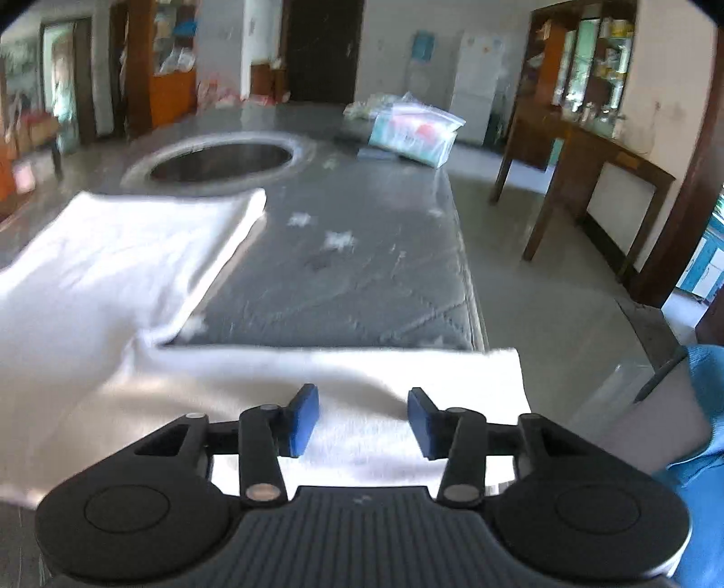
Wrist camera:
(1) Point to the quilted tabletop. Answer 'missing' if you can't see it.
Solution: <344, 272>
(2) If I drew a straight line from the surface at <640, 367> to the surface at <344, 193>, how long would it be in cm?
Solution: Best guess: 155.0 centimetres.
